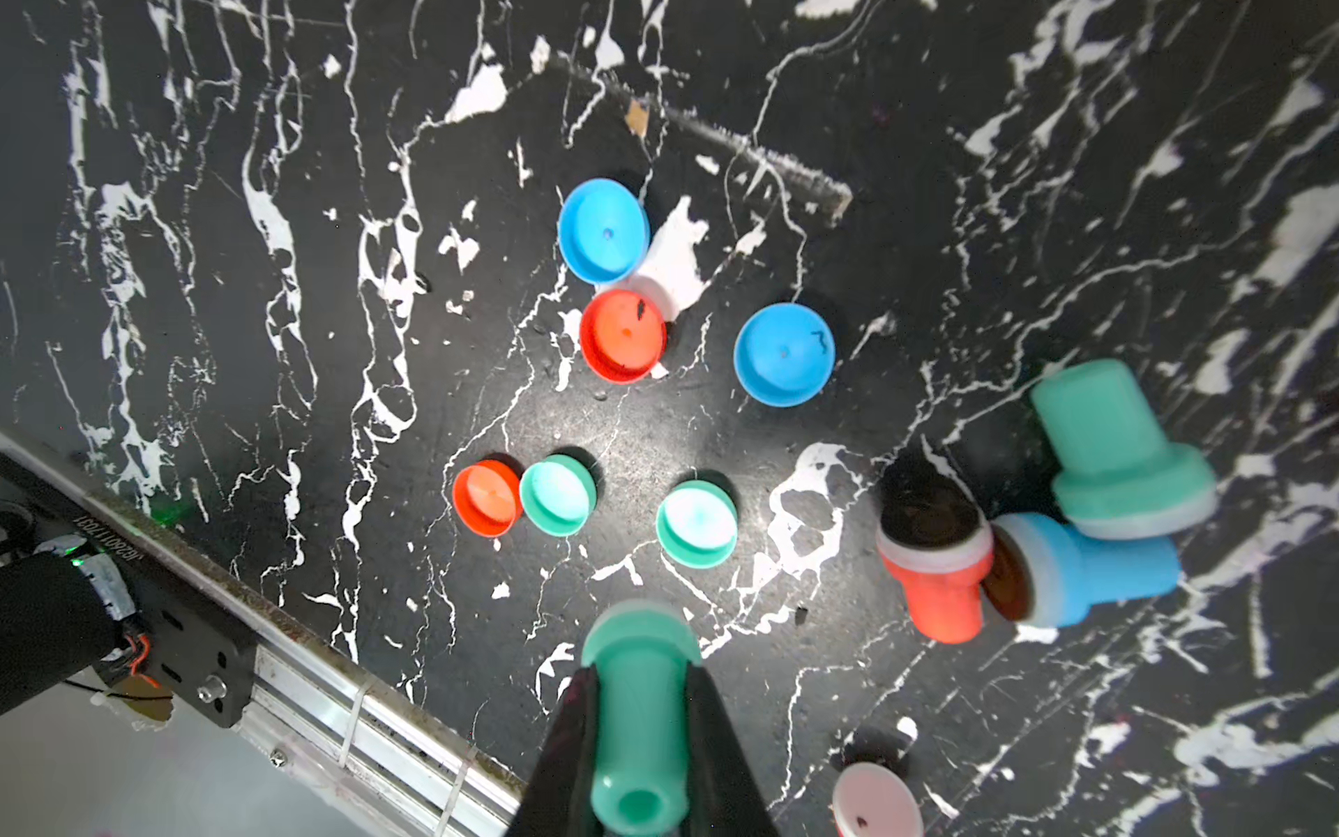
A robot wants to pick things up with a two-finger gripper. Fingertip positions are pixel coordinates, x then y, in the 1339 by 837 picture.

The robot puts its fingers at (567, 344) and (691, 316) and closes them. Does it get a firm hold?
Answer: Yes

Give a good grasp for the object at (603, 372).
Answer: [[540, 279], [695, 242]]

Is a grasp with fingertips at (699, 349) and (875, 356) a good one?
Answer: Yes

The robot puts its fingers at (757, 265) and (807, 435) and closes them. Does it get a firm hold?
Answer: Yes

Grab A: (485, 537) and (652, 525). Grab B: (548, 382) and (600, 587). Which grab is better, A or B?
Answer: B

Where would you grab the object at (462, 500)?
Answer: [[441, 504], [631, 504]]

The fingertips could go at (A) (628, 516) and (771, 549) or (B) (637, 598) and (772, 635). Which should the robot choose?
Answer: A

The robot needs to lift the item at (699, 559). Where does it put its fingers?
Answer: [[633, 490], [769, 551]]

